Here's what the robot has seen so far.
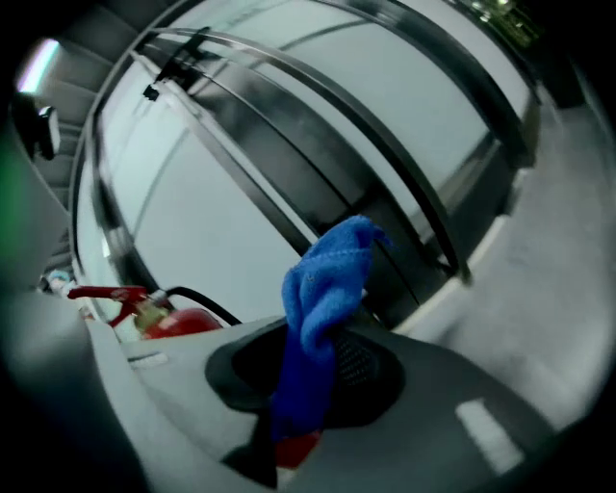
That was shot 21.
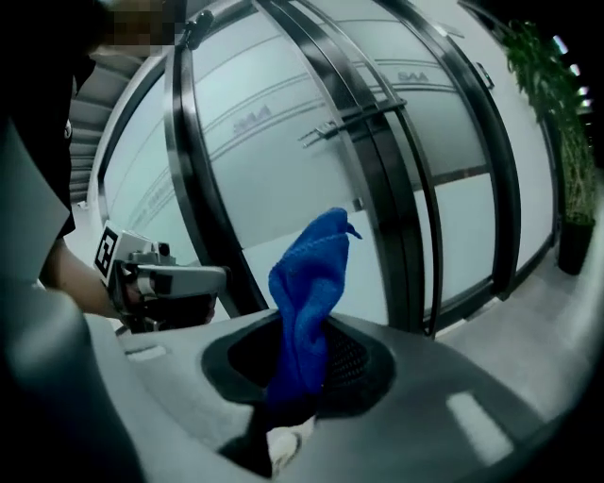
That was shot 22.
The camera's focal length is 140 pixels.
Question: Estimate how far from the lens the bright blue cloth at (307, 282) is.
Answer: 9.5 cm

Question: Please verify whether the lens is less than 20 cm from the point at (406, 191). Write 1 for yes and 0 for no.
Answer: 0

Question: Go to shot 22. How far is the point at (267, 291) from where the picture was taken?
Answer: 67.0 cm

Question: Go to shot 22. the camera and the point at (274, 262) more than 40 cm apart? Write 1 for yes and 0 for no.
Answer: 1

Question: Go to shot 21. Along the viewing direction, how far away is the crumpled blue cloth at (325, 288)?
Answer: 9.4 cm

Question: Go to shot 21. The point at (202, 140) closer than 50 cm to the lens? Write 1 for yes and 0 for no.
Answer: 1

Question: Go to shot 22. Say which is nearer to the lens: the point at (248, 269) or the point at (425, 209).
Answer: the point at (425, 209)

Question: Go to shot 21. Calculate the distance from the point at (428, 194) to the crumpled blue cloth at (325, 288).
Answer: 27.4 cm

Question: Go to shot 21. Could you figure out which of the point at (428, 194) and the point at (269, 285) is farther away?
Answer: the point at (269, 285)

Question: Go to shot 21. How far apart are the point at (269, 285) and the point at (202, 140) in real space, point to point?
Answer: 37.3 cm

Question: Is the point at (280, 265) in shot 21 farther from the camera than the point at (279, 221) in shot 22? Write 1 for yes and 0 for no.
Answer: 0

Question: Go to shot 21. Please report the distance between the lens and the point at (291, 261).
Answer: 34.7 cm

